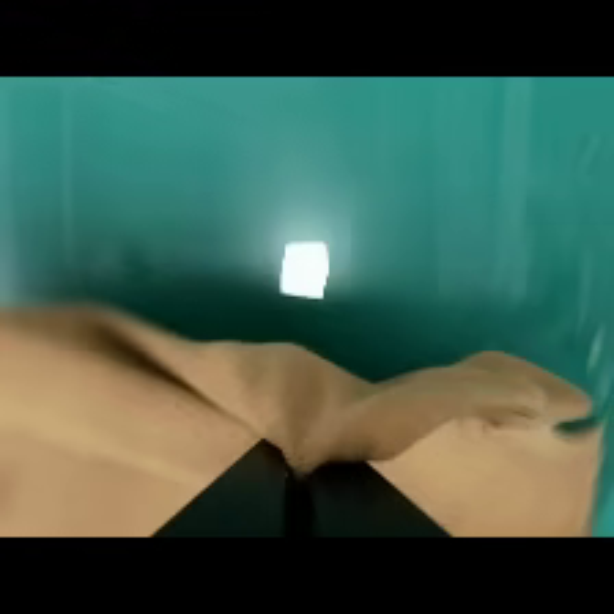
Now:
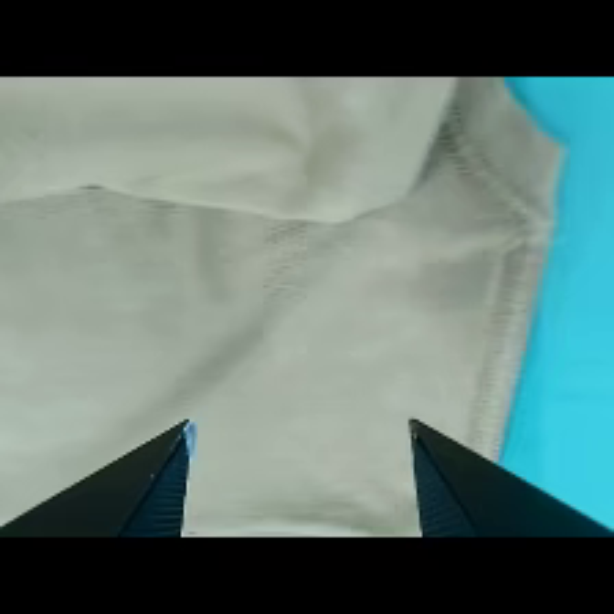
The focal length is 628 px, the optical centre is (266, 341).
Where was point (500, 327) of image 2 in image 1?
out of view
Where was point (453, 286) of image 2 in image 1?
out of view
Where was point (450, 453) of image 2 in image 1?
on the gripper
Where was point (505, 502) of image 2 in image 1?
on the gripper
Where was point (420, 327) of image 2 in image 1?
out of view
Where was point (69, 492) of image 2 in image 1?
on the gripper
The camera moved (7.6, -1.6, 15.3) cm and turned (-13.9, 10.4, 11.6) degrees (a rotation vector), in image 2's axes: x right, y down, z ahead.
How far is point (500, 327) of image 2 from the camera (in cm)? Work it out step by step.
Same point in image 1: out of view, so can't triangulate
Estimated depth ≈ 27.2 cm
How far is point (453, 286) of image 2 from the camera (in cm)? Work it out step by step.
Same point in image 1: out of view, so can't triangulate
Estimated depth ≈ 27.0 cm
